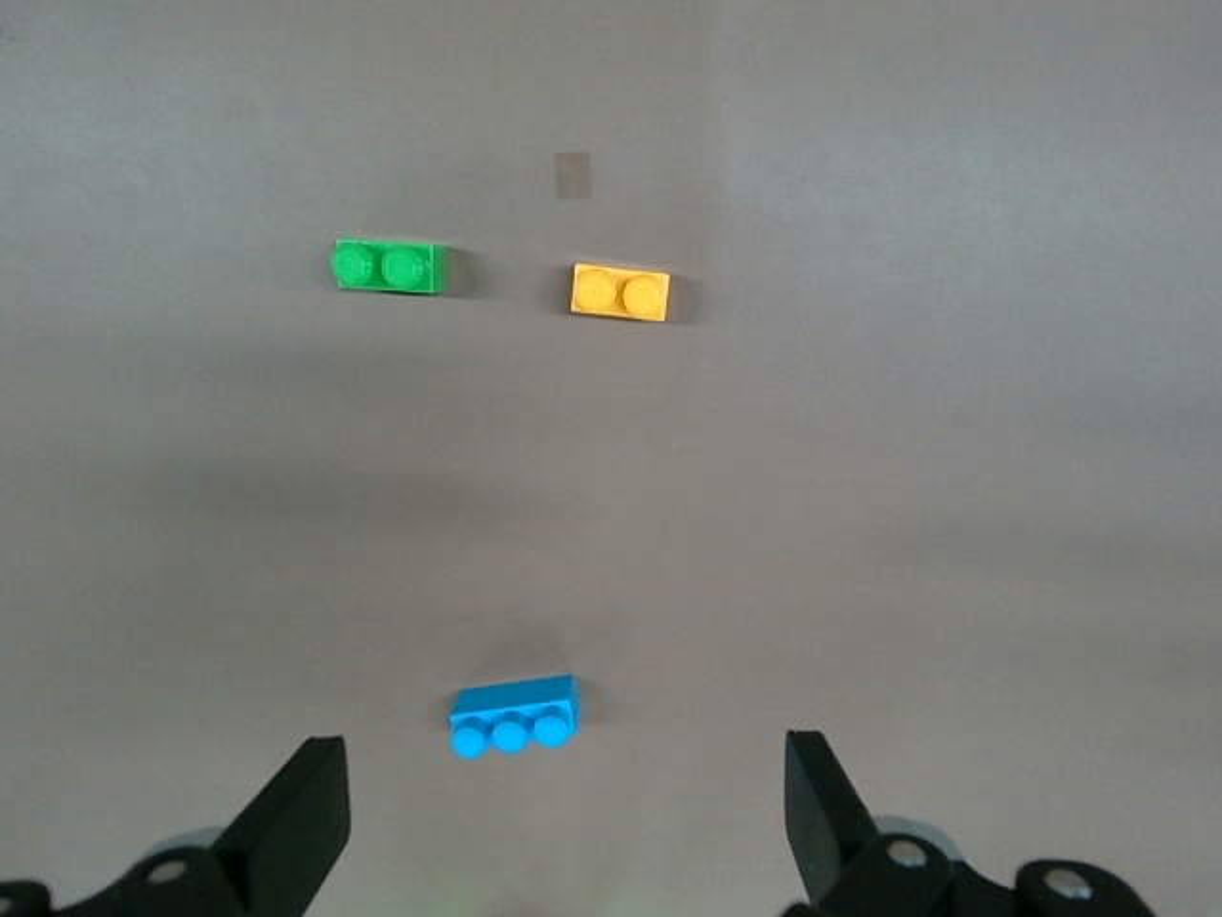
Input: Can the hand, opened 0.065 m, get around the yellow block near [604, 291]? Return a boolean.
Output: true
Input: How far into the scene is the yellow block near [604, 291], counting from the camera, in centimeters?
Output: 47.6 cm
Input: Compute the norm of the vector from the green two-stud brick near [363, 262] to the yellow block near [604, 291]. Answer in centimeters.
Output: 15.4 cm
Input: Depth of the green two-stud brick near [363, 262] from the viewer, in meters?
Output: 0.469 m
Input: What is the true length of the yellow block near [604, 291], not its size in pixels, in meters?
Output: 0.060 m
